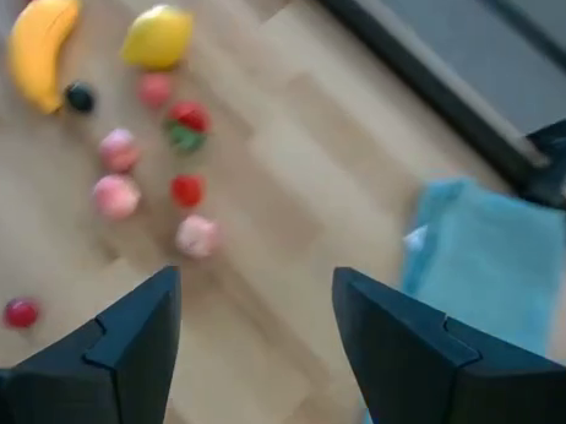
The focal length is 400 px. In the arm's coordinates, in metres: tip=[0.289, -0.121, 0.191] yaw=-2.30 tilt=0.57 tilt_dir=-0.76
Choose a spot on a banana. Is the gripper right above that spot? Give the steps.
Banana: pixel (44, 22)
Going straight down, the gripper lands at: (238, 295)
Offset right in the image ≈ -0.152 m
Offset up in the image ≈ 0.206 m
Image right, in the arm's axes = (cos(yaw), sin(yaw)) = (cos(-2.30), sin(-2.30)) = (-0.666, -0.746)
Image up, in the arm's axes = (-sin(yaw), cos(yaw)) = (0.746, -0.666)
Move = offset right × image right + offset up × image up = -0.152 × (-0.666, -0.746) + 0.206 × (0.746, -0.666) = (0.255, -0.024) m
New position = tip + move = (0.289, -0.121) + (0.255, -0.024) = (0.544, -0.145) m
Length of the move = √(0.255² + (-0.024)²) = 0.256 m
Lined up (within 0.02 m)? 0.256 ≥ 0.02, so no
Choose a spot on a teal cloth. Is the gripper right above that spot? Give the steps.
Teal cloth: pixel (489, 251)
Going straight down, the gripper lands at: (238, 295)
Offset right in the image ≈ 0.197 m
Offset up in the image ≈ 0.033 m
Image right, in the arm's axes = (cos(yaw), sin(yaw)) = (cos(-2.30), sin(-2.30)) = (-0.666, -0.746)
Image up, in the arm's axes = (-sin(yaw), cos(yaw)) = (0.746, -0.666)
Move = offset right × image right + offset up × image up = 0.197 × (-0.666, -0.746) + 0.033 × (0.746, -0.666) = (-0.107, -0.169) m
New position = tip + move = (0.289, -0.121) + (-0.107, -0.169) = (0.182, -0.290) m
Length of the move = √((-0.107)² + (-0.169)²) = 0.200 m
Lined up (within 0.02 m)? 0.200 ≥ 0.02, so no
